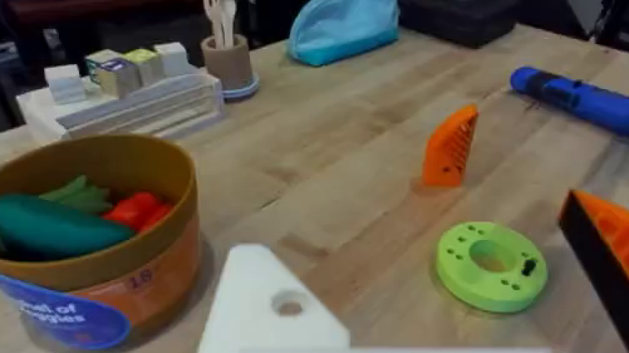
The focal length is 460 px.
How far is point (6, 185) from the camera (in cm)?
31.2
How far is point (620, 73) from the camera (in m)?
0.753
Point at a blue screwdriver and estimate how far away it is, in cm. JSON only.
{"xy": [589, 101], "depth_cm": 59.0}
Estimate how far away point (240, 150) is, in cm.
52.0
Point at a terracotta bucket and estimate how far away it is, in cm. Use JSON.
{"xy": [87, 292], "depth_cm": 26.6}
